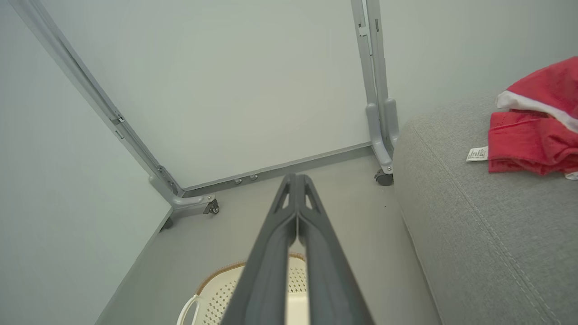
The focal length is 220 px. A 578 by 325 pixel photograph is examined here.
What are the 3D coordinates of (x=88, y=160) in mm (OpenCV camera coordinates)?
(-653, -3, 706)

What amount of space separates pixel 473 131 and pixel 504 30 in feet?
1.942

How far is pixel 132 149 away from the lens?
873 mm

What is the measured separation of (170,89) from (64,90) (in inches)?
12.32

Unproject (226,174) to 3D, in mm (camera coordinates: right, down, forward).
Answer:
(-291, 60, 1040)

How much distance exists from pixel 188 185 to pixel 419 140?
1.017 m

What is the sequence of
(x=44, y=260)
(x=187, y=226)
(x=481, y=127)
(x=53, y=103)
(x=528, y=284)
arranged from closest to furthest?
1. (x=528, y=284)
2. (x=481, y=127)
3. (x=44, y=260)
4. (x=53, y=103)
5. (x=187, y=226)

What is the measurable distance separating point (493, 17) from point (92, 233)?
4.547 ft

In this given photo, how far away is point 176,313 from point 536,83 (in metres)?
0.948

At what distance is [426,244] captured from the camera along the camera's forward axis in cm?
36.5

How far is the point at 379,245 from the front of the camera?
0.614m

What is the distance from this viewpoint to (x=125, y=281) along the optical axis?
732mm

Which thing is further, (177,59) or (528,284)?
(177,59)

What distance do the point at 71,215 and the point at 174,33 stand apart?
0.645 meters

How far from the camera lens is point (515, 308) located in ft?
0.643

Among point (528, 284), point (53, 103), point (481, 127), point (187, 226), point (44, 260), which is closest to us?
point (528, 284)

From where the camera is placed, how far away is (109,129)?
31.33 inches

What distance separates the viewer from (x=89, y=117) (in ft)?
2.421

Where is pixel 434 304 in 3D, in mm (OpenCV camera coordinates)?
(313, 306, 462)

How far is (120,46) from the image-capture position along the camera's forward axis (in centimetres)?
74.9

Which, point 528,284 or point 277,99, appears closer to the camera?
point 528,284

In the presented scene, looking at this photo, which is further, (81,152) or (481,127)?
(81,152)

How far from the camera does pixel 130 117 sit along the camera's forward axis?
35.65 inches
